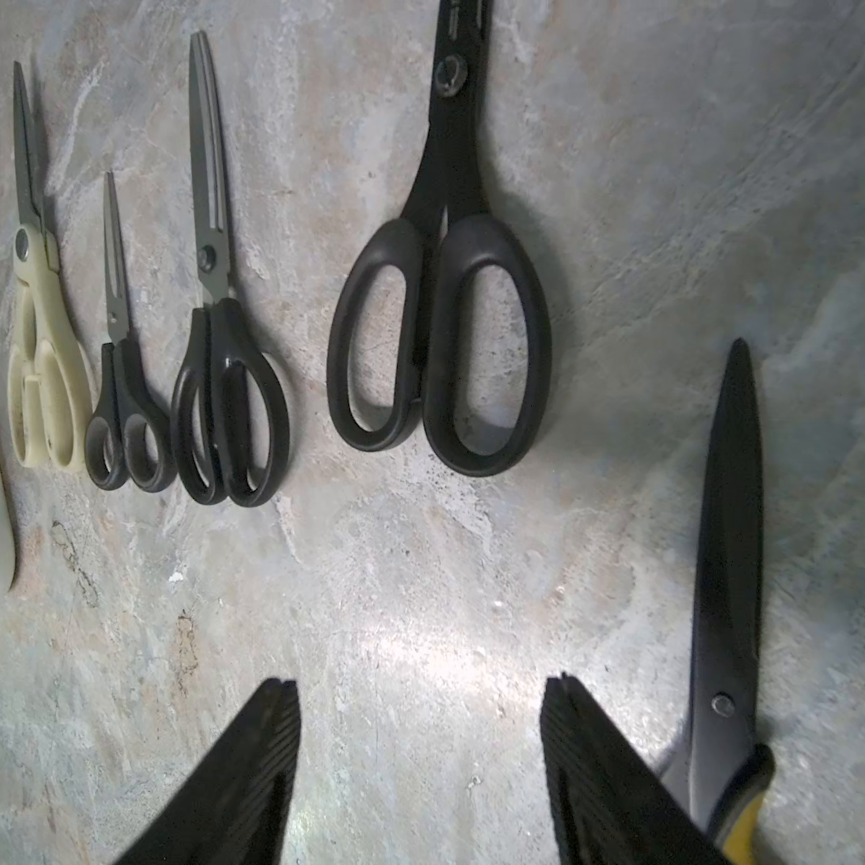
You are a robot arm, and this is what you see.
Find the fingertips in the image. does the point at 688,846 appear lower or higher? Lower.
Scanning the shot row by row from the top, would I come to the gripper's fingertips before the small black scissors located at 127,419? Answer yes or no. No.
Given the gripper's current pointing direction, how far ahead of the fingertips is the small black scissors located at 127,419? Approx. 13.5 cm.
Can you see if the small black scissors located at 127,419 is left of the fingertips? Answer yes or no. Yes.
